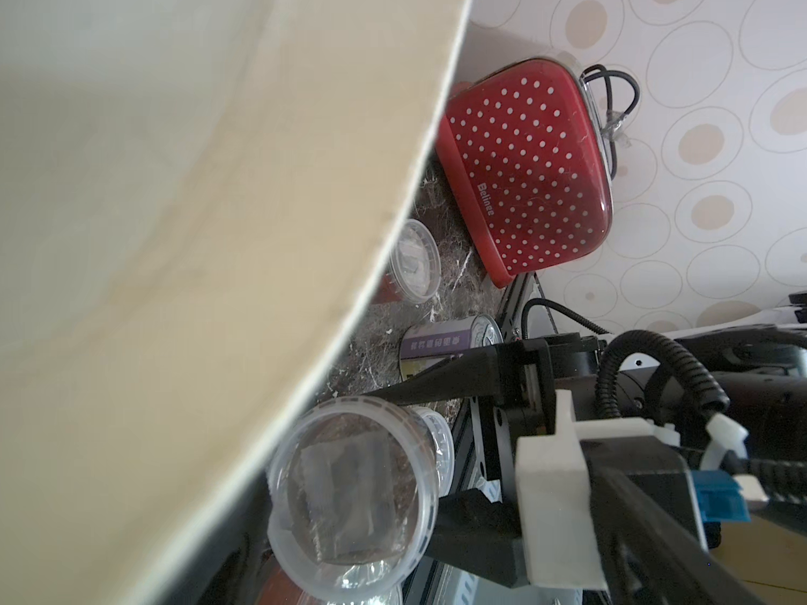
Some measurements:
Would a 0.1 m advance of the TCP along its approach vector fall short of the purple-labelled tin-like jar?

yep

